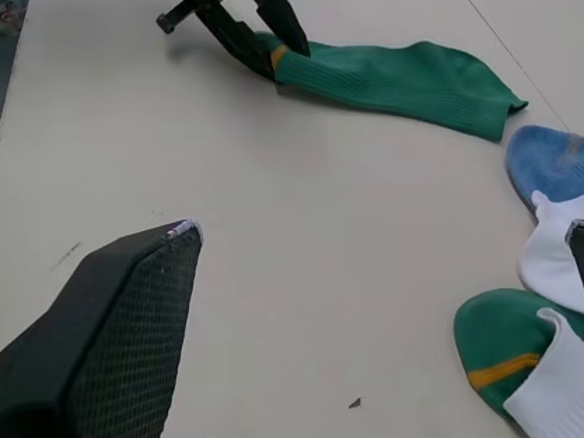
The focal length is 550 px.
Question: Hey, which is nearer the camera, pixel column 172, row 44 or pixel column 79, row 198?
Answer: pixel column 79, row 198

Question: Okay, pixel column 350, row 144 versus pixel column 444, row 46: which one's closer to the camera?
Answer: pixel column 350, row 144

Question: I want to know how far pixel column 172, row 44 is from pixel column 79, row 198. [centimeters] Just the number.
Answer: 14.9

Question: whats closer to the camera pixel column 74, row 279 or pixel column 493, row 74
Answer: pixel column 74, row 279

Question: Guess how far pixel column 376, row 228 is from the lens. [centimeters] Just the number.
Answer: 30.1

